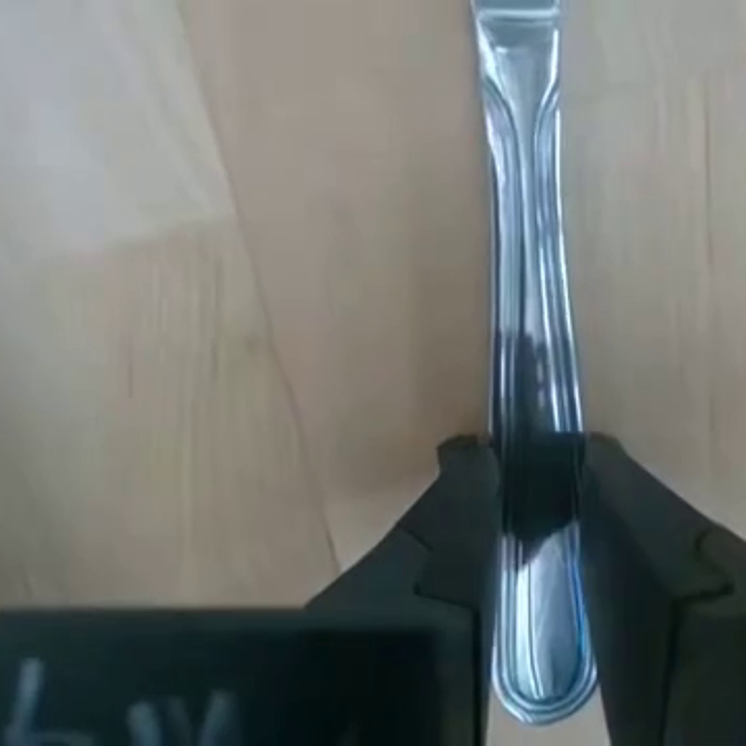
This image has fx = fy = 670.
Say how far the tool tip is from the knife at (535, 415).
1.0 in
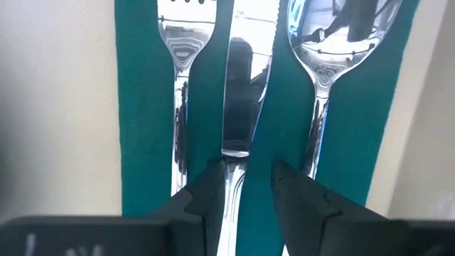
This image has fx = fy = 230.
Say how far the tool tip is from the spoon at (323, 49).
2.4 in
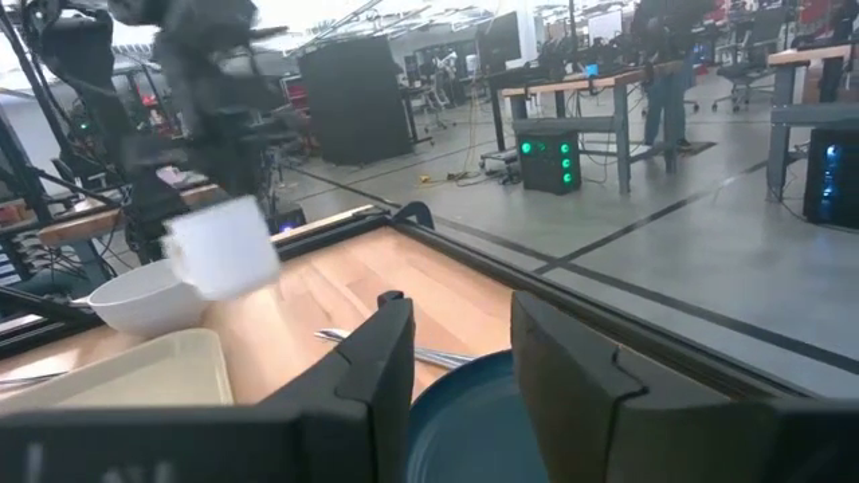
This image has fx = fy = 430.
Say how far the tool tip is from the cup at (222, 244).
14.5 in
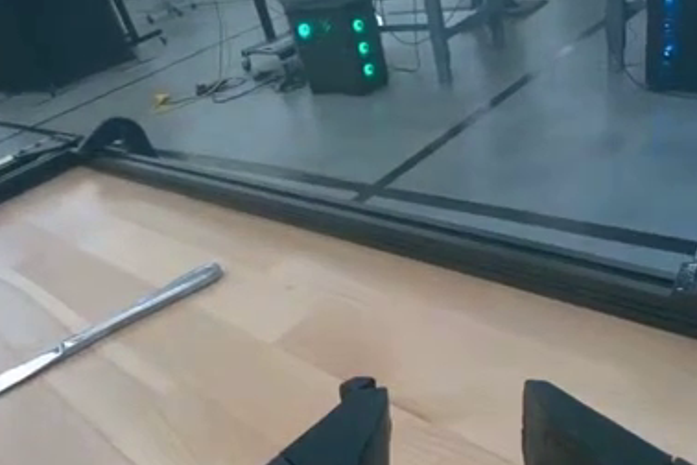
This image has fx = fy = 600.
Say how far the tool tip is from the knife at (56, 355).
14.0 in
